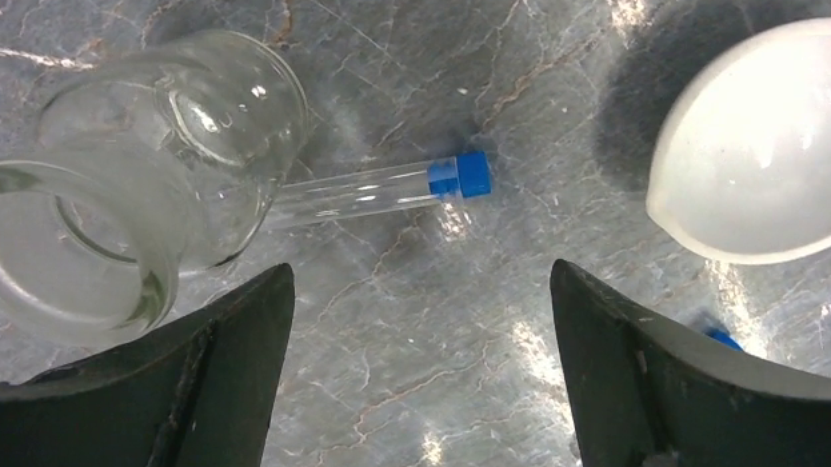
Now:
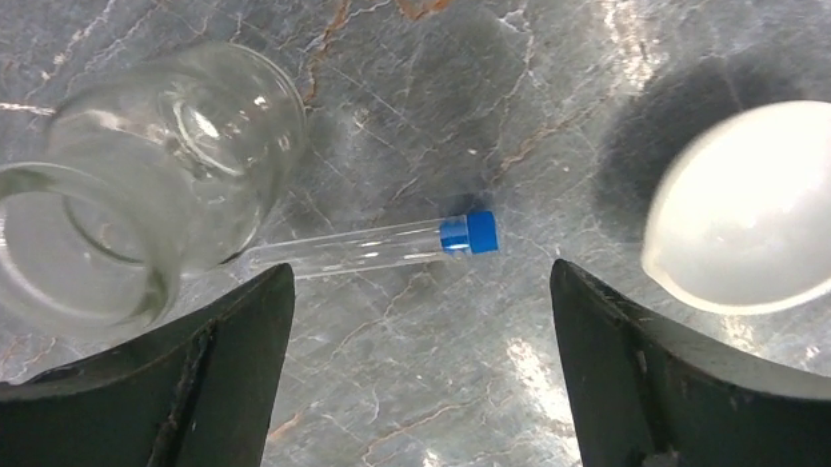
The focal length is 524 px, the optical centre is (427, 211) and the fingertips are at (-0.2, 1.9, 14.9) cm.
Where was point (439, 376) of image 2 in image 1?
[432, 339]
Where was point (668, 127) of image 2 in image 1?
[676, 61]
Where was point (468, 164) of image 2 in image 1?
[458, 106]
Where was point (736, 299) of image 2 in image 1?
[750, 247]
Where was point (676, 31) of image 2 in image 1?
out of view
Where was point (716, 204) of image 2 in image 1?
[728, 143]
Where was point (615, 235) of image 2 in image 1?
[618, 183]
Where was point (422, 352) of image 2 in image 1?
[413, 314]
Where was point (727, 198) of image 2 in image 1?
[740, 135]
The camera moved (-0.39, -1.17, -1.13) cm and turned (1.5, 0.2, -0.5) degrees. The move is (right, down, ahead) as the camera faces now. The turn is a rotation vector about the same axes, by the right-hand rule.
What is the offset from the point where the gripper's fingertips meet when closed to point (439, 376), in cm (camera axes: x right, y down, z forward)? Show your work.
In image 1: (432, 339)
Lens distortion: small
With the camera's turn undone = (432, 339) rotated by (-1.5, -0.2, 0.5) degrees = (429, 354)
Parallax in y = 354 − 376 = -22 px
Pixels from centre = 354 − 211 = 143 px
Depth = (focal length × move down − pixels from centre × move ahead) / parallax = (524 × (-1.17) − 143 × (-1.13)) / (-22) = (-613.08 − (-161.59)) / (-22) = -451.49 / (-22) = 20.5 cm
Right of the camera = (x − centre x) × depth / focal length = (439 − 427) × 20.5 / 524 = 0.5 cm
Down from the camera = (y − centre y) × depth / focal length = (376 − 211) × 20.5 / 524 = 6.5 cm
From the fingertips = (right, down, depth) − fingertips = (0.5, 6.5, 20.5) − (-0.2, 1.9, 14.9) = (0.7, 4.6, 5.6) cm
Between the fingers? no
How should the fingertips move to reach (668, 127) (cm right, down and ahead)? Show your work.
In image 1: (676, 61)
Lens distortion: small
With the camera's turn undone = (676, 61) rotated by (-1.5, -0.2, 0.5) degrees = (673, 78)
Parallax in y = 78 − 127 = -49 px
Pixels from centre = 78 − 211 = -133 px
Depth = (focal length × move down − pixels from centre × move ahead) / parallax = (524 × (-1.17) − (-133) × (-1.13)) / (-49) = (-613.08 − 150.29) / (-49) = -763.37 / (-49) = 15.6 cm
Right of the camera = (x − centre x) × depth / focal length = (668 − 427) × 15.6 / 524 = 7.2 cm
Down from the camera = (y − centre y) × depth / focal length = (127 − 211) × 15.6 / 524 = -2.5 cm
From the fingertips = (right, down, depth) − fingertips = (7.2, -2.5, 15.6) − (-0.2, 1.9, 14.9) = (7.4, -4.4, 0.7) cm
Between the fingers? no
